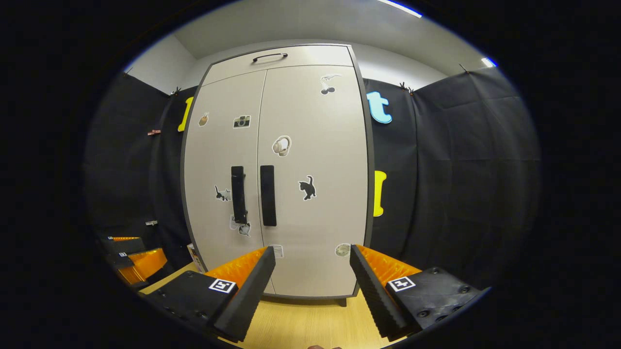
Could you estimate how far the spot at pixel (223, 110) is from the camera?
about 33.2 centimeters
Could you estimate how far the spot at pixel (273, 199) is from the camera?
about 31.9 centimeters
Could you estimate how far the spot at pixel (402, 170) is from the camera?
about 82.6 centimeters
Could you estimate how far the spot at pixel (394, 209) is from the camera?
about 83.0 centimeters
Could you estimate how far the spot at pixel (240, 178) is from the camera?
about 31.1 centimeters
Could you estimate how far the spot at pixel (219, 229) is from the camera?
about 35.1 centimeters
